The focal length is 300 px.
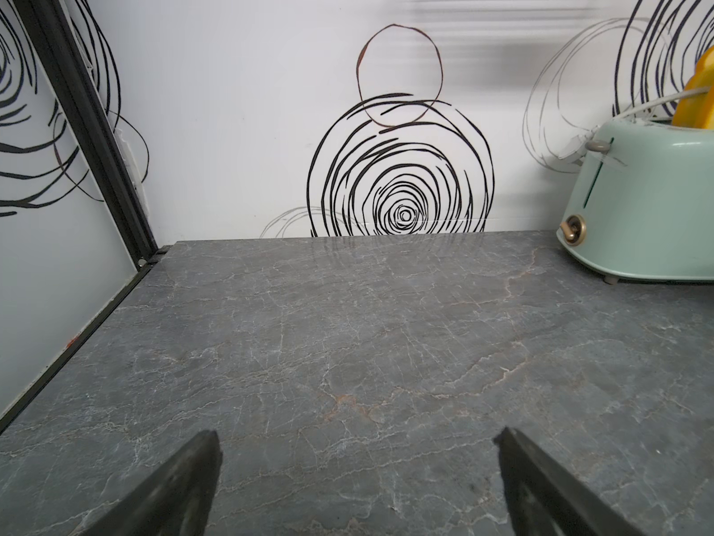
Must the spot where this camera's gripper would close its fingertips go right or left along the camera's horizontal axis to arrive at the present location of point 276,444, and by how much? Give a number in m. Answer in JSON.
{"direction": "left", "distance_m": 0.059}

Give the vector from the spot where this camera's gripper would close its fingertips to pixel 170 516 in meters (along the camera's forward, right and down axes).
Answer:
(-0.024, -0.044, 0.004)

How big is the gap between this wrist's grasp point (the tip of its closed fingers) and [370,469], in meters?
0.14

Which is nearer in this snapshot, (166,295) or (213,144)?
(166,295)

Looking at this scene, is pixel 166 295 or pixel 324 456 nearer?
pixel 324 456

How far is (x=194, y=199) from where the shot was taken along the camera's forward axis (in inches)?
19.10

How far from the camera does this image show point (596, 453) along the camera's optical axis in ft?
0.70

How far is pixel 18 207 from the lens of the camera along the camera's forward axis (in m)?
0.32

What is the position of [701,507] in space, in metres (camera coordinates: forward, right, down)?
(0.187, 0.217, 0.141)

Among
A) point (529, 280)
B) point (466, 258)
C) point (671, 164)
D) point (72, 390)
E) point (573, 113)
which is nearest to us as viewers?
point (72, 390)

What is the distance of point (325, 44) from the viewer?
1.315ft

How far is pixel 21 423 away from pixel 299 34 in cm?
47.1

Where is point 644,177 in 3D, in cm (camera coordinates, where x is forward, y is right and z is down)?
(31.5, 30.1, -8.9)

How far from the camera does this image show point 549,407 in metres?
0.24

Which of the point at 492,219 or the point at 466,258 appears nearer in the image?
the point at 466,258

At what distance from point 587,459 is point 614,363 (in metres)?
0.11

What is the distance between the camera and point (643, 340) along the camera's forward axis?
30.1 cm

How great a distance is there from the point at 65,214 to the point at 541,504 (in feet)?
1.70

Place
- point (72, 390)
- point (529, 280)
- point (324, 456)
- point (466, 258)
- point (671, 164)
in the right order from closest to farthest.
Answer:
point (324, 456)
point (72, 390)
point (671, 164)
point (529, 280)
point (466, 258)

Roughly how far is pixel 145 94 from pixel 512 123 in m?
0.53

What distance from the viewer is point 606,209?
353 mm

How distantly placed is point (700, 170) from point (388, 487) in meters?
0.40

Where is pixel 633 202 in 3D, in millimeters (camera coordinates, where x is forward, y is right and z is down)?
(329, 303, -67)

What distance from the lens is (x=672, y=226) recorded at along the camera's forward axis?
0.32 meters

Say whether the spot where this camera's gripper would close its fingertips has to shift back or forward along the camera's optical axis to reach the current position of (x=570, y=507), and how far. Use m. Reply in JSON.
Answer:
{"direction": "back", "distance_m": 0.032}

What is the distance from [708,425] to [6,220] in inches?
25.79

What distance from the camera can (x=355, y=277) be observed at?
0.39 meters
